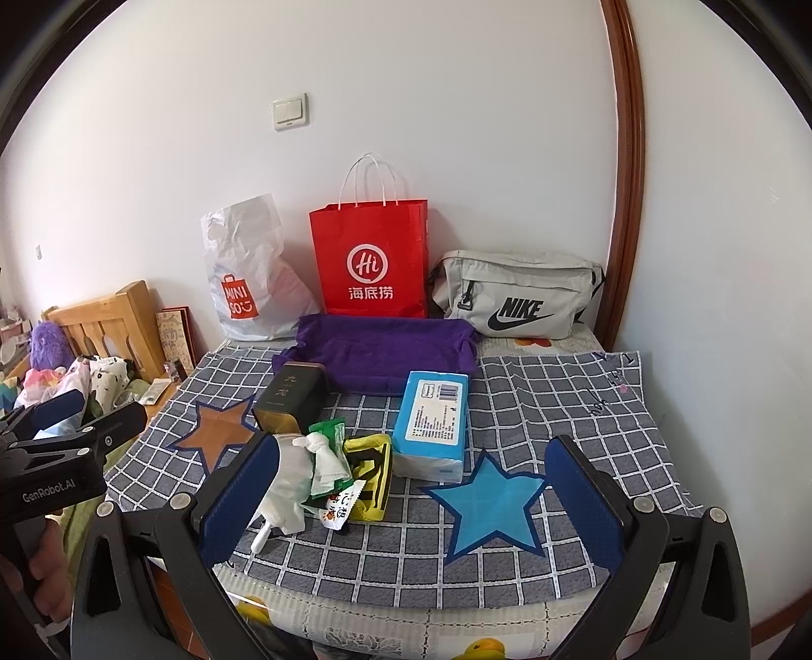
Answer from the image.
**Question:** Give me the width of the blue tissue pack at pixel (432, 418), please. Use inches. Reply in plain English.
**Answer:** It measures about 3.5 inches.

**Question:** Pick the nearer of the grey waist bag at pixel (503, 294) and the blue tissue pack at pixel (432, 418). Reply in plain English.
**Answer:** Closer: the blue tissue pack

